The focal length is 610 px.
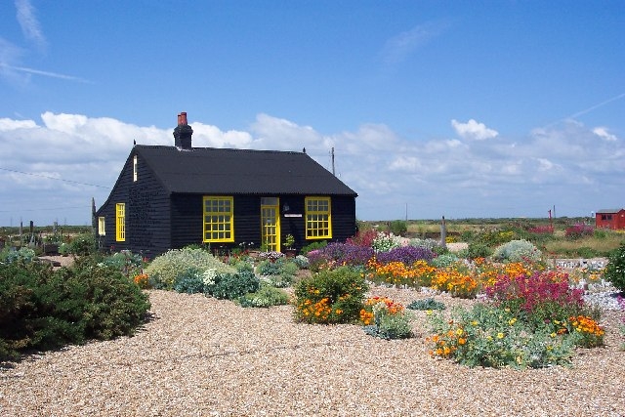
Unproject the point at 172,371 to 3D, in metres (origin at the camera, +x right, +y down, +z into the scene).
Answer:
(-1.57, 1.82, 6.78)

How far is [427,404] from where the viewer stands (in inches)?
222

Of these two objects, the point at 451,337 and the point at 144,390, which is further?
the point at 451,337

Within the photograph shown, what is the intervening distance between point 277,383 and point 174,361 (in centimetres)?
158

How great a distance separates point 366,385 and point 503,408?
1363mm

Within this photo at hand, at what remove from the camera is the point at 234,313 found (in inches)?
405

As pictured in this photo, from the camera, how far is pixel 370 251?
57.8 feet

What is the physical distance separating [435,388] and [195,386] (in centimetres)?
244

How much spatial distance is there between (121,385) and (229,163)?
1845 cm

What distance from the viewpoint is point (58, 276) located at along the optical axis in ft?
30.3

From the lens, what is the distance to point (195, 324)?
934 cm

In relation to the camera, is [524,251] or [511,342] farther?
[524,251]

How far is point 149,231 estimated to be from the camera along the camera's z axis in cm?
2247

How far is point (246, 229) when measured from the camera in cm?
2247

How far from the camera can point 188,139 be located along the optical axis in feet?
80.2

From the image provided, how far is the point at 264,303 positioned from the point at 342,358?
402 centimetres

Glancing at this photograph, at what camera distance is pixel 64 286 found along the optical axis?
8.83m

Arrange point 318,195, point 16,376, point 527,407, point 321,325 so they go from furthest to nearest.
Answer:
point 318,195
point 321,325
point 16,376
point 527,407

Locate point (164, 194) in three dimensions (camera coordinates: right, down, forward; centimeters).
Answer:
(-518, -48, 2123)

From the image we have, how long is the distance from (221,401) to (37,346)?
3410 millimetres

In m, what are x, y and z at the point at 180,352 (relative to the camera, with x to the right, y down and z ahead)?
(-1.67, 1.81, 7.66)

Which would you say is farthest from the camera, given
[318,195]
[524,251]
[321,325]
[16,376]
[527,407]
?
[318,195]

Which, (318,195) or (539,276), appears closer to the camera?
(539,276)
